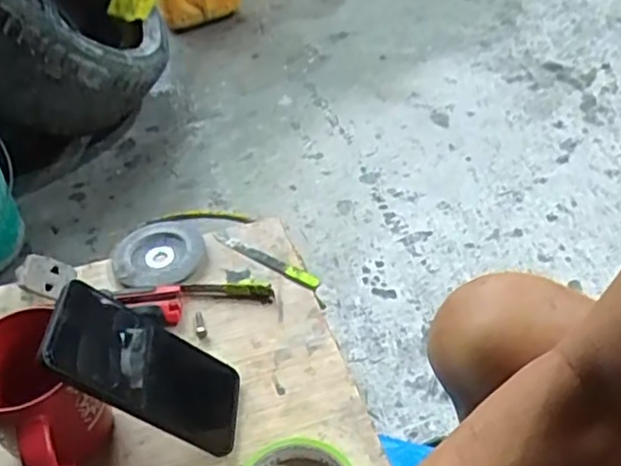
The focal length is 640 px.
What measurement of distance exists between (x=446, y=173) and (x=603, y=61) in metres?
0.486

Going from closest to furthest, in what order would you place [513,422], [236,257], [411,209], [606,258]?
[513,422] → [236,257] → [606,258] → [411,209]

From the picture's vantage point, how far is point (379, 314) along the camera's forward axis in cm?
104.8

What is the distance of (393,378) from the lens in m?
0.964

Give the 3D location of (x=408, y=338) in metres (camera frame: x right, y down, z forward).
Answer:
(0.152, 0.165, 1.007)

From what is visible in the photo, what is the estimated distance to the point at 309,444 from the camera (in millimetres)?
477

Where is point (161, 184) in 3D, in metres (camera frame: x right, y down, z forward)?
(-0.310, -0.100, 1.327)

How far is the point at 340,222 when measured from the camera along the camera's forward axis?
3.928 feet

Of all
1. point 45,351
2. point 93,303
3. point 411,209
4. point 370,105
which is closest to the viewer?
point 45,351

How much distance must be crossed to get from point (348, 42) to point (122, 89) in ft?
1.940

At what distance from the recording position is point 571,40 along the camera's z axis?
5.011 ft

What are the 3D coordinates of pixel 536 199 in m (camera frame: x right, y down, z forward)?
(0.405, -0.058, 1.195)

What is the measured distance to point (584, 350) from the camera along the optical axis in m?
0.363

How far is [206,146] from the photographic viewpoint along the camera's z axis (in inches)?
54.55

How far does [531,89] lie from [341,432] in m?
1.126

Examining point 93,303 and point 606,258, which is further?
point 606,258

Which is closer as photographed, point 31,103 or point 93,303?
point 93,303

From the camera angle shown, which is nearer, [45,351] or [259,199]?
[45,351]

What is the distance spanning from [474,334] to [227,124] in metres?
1.057

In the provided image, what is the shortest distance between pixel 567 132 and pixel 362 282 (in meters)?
0.543

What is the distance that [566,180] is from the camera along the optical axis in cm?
122.9

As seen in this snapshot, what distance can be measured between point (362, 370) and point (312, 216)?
0.341 metres

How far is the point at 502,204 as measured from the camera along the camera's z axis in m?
1.190
